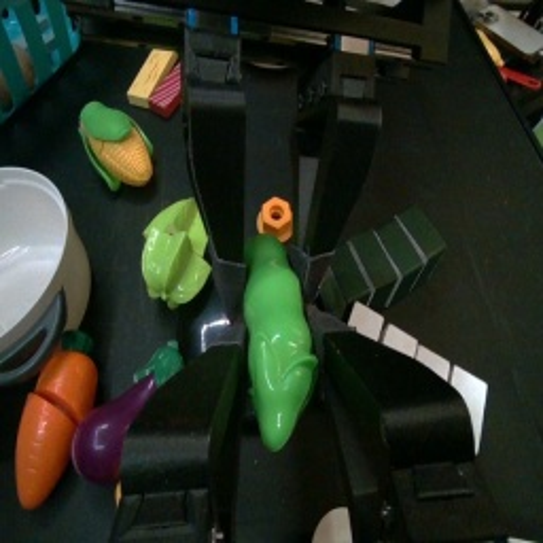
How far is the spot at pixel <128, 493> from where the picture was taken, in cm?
6.9 cm.
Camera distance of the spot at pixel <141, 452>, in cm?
Somewhere near 6.9 cm.
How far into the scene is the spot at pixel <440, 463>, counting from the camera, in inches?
About 2.8 in from the camera.
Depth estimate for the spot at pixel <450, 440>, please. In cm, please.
Maybe 7.1 cm.
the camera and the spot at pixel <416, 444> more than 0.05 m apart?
yes
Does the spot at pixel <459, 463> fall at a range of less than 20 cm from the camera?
yes
